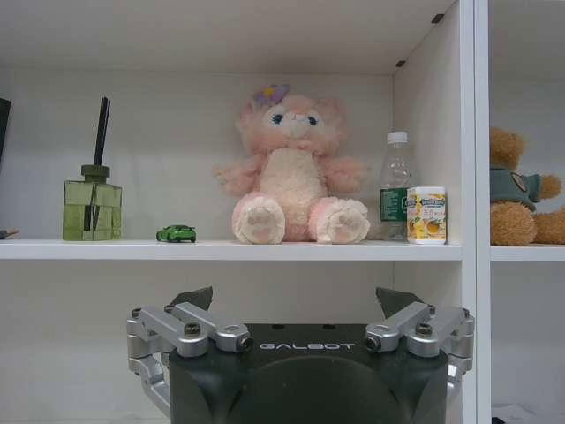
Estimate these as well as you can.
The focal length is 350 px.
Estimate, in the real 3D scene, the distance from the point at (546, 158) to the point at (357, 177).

around 44.3 centimetres

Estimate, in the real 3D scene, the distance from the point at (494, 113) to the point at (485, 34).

around 29.0 centimetres

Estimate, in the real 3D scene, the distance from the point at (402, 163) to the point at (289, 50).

around 27.1 centimetres

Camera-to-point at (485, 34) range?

around 45.2 centimetres

